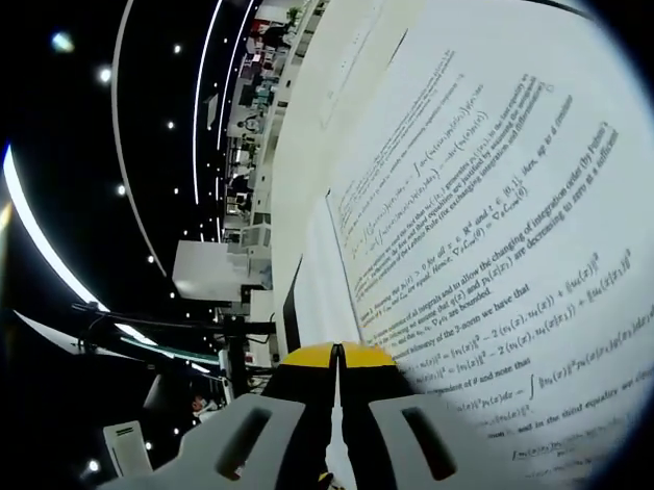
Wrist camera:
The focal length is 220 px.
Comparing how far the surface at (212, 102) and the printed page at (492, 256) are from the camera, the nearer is the printed page at (492, 256).
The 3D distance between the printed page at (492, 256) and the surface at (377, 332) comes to 81 mm.
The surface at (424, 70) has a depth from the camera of 84 mm.
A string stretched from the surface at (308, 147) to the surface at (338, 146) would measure 144 mm.
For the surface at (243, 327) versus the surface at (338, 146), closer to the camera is the surface at (338, 146).
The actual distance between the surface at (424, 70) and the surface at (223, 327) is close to 581 mm.
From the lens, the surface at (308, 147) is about 343 mm away.
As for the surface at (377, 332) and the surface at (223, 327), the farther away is the surface at (223, 327).
